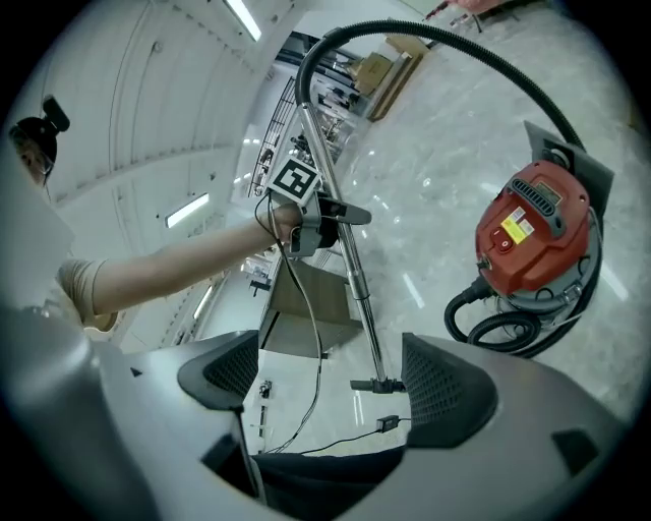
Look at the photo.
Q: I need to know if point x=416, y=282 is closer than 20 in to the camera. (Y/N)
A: N.
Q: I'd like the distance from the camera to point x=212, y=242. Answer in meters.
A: 0.222 m.
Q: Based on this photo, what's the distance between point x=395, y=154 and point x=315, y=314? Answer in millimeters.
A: 1939 mm.
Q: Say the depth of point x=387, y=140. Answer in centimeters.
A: 183.0 cm.
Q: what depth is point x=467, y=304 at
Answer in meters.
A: 0.529 m.
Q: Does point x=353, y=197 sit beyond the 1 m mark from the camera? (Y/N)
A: Y.
